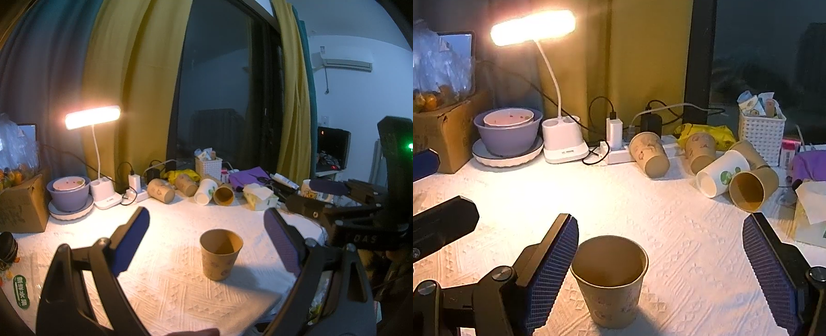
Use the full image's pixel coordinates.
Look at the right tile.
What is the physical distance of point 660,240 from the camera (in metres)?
0.40

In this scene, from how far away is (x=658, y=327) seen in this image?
27.0 centimetres

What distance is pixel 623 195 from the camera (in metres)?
0.51

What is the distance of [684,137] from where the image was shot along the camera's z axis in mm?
629

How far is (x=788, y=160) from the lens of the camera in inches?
21.70

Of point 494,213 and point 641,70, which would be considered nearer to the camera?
point 494,213

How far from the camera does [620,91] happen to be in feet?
2.08

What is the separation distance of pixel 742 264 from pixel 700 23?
0.54m

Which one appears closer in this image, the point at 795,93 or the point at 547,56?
the point at 547,56

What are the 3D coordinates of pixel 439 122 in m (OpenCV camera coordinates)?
(-0.369, -0.080, 0.485)

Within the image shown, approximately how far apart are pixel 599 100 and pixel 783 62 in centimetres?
51.6

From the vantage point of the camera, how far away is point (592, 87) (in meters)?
0.64

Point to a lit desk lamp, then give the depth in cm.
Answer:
(563,140), 64.8 cm

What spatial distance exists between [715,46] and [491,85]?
1.939 feet

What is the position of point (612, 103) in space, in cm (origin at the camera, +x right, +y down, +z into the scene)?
(-1.7, -14.7, 64.8)

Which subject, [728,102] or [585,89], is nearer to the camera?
[585,89]

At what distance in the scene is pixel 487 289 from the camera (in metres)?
0.07

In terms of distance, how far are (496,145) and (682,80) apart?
445 millimetres
